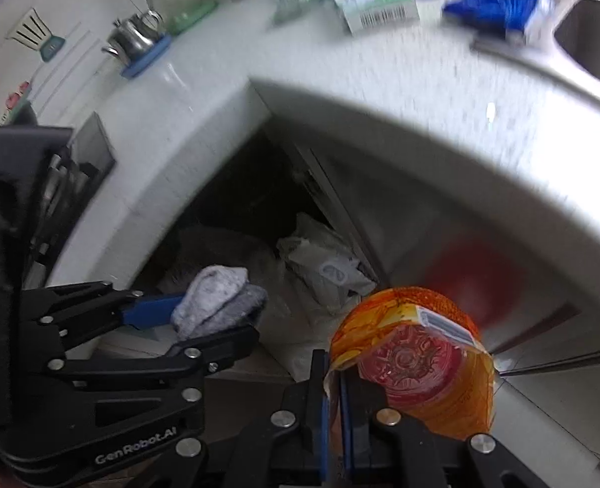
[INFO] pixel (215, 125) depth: 0.225 m
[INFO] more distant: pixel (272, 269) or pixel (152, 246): pixel (272, 269)
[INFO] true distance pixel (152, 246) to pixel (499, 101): 0.267 m
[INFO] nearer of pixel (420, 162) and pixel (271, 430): pixel (271, 430)
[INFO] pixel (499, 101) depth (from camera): 0.111 m
